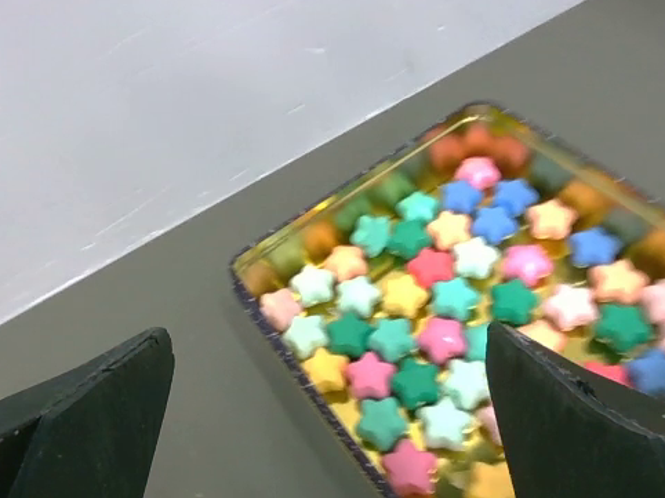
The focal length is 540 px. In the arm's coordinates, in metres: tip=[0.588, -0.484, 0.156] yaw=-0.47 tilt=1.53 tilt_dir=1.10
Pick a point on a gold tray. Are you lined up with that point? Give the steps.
Gold tray: pixel (661, 242)
Going straight down, the gripper lands at: (360, 434)
Offset right in the image ≈ 0.142 m
Offset up in the image ≈ 0.087 m
Image right, in the arm's axes = (cos(yaw), sin(yaw)) = (cos(-0.47), sin(-0.47)) = (0.892, -0.453)
Image up, in the arm's axes = (-sin(yaw), cos(yaw)) = (0.453, 0.892)
Move = offset right · image right + offset up · image up = 0.142 · (0.892, -0.453) + 0.087 · (0.453, 0.892) = (0.166, 0.013) m
Goal = tip + move = (0.588, -0.484) + (0.166, 0.013) = (0.754, -0.471) m
Length of the move = √(0.166² + 0.013²) = 0.167 m
Lined up (within 0.02 m)? 0.167 ≥ 0.02, so no
